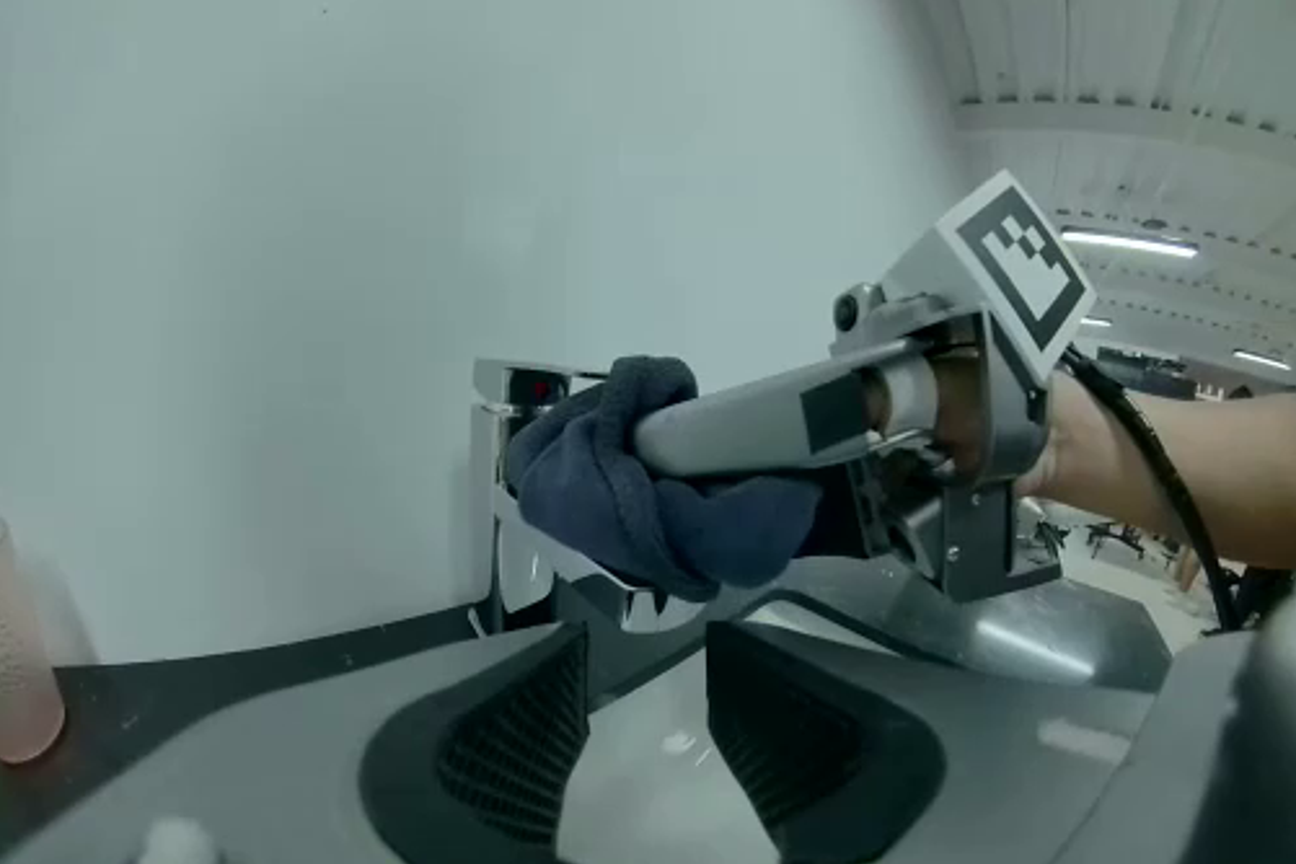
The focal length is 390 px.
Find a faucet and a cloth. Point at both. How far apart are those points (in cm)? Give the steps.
Faucet: at (492, 469), depth ≈ 19.2 cm
Cloth: at (637, 497), depth ≈ 11.5 cm
Offset across the image ≈ 7.4 cm
Depth offset = 19.2 - 11.5 = 7.7 cm
Distance = √(offset across the image² + depth offset²) = √(7.4² + 7.7²) = 10.7 cm
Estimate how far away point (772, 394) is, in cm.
11.5
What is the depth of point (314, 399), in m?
0.176
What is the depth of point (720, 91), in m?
0.331
